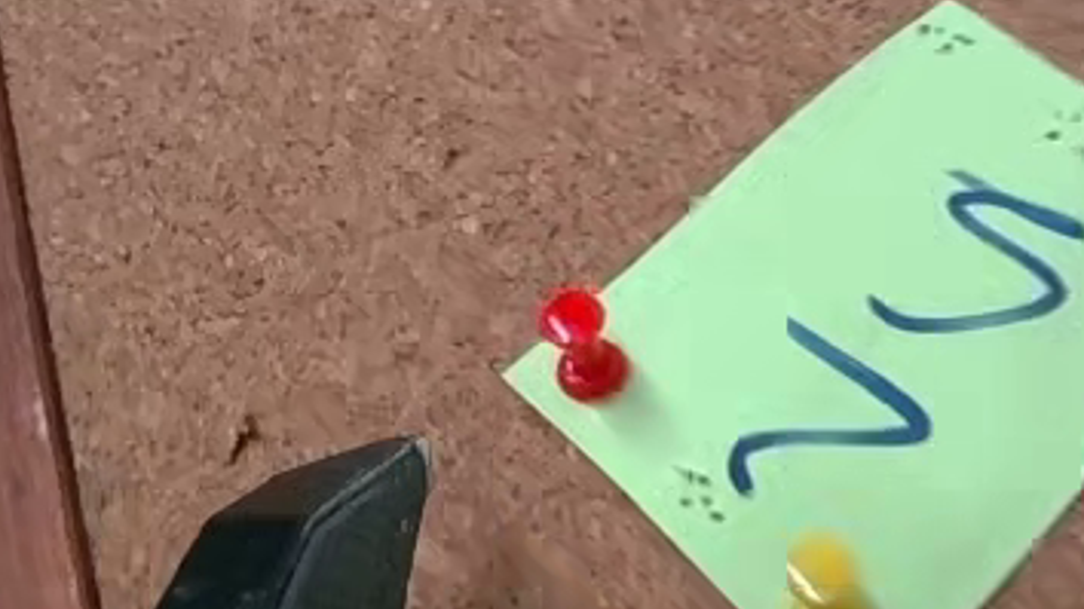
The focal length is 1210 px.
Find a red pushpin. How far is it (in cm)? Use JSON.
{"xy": [589, 374], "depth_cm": 12.8}
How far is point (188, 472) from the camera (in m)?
0.13
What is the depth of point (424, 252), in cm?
13.8
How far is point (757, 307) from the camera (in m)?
0.14
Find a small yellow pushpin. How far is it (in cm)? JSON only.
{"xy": [822, 573], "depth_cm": 11.2}
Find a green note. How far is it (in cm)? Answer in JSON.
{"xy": [966, 258], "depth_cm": 13.8}
